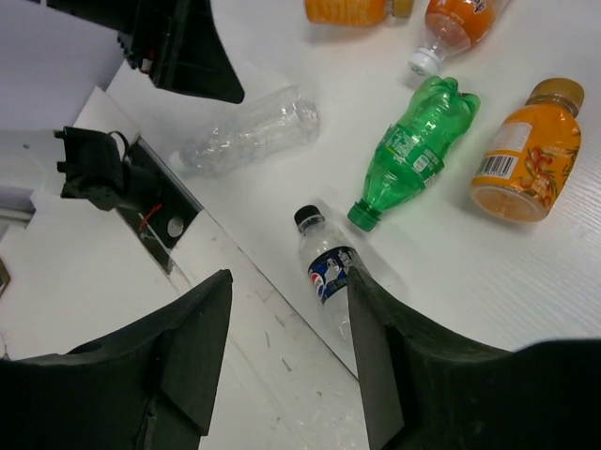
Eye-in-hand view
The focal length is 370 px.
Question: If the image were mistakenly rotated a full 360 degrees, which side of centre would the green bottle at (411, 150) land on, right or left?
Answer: right

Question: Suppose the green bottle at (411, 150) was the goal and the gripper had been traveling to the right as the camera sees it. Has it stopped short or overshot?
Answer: stopped short

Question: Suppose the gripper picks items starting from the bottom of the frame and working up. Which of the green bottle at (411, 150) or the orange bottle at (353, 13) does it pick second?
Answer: the orange bottle

